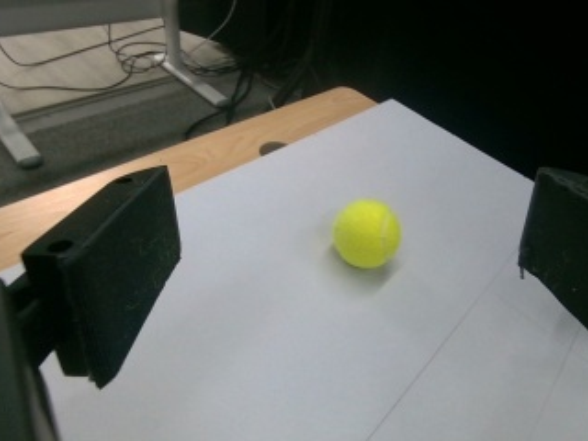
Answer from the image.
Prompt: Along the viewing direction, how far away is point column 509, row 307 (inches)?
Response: 15.2

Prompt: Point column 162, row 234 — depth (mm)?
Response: 91

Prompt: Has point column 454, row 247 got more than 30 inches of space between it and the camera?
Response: no

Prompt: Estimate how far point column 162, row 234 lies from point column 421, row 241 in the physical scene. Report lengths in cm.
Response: 38.9

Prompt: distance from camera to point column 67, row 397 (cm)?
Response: 27.4

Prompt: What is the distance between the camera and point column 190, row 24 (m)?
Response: 1.977

